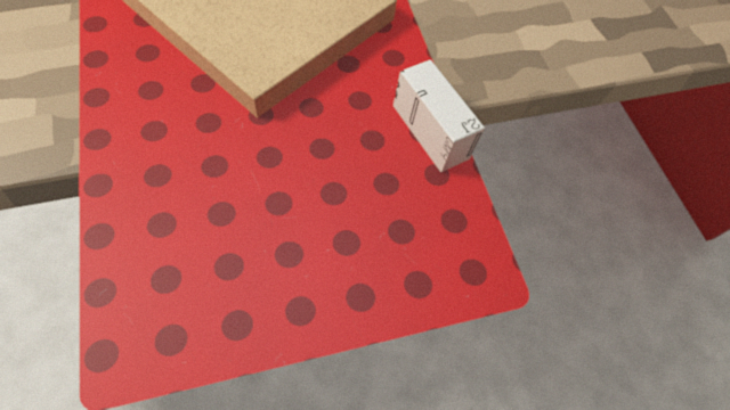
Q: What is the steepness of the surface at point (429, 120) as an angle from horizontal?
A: 89°
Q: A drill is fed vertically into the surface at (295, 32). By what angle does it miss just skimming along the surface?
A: 90°
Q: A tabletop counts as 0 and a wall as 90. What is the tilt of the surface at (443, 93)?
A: 0°
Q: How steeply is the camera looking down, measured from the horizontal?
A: 62°
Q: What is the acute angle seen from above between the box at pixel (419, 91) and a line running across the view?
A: 60°
